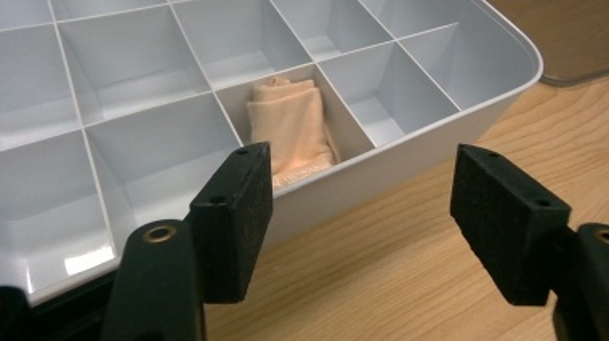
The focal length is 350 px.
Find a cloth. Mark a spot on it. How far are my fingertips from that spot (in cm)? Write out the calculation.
Where the fingertips would meet: pixel (359, 172), depth ~ 11.4 cm
Cloth: pixel (292, 120), depth ~ 19.2 cm
Ahead = object depth - fingertip depth = 19.2 - 11.4 = 7.8 cm
Right of the fingertips ~ -3.0 cm
Down from the fingertips ~ -2.3 cm
Straight-line distance = sqrt(ahead**2 + right**2 + down**2) = sqrt(7.8**2 + (-3.0)**2 + (-2.3)**2) = 8.7 cm
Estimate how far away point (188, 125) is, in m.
0.19
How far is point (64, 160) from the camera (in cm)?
16.7
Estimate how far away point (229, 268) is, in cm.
7.1
